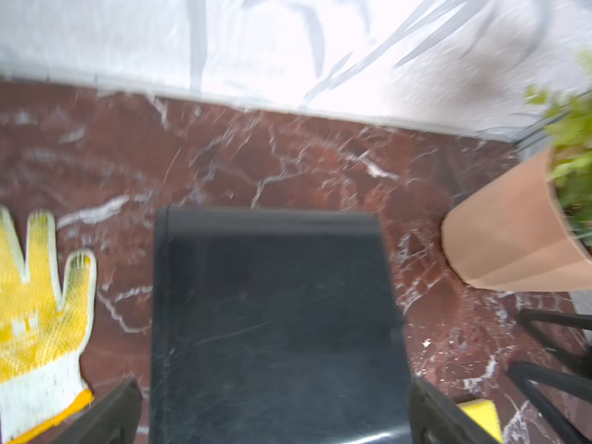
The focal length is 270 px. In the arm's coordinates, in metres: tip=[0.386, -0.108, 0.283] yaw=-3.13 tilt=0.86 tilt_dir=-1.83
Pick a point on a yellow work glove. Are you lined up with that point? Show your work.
Yellow work glove: at (14, 325)
Spot straight below the gripper: (233, 371)
Offset right in the image ≈ -0.208 m
Offset up in the image ≈ 0.034 m
Image right, in the arm's axes = (cos(yaw), sin(yaw)) = (cos(-3.13), sin(-3.13)) = (-1.000, -0.012)
Image up, in the arm's axes = (-sin(yaw), cos(yaw)) = (0.012, -1.000)
Move = offset right · image right + offset up · image up = -0.208 · (-1.000, -0.012) + 0.034 · (0.012, -1.000) = (0.208, -0.032) m
Goal = tip + move = (0.386, -0.108) + (0.208, -0.032) = (0.594, -0.140) m
Distance to move = √(0.208² + (-0.032)²) = 0.210 m
Lined up (within 0.02 m)? 0.210 ≥ 0.02, so no
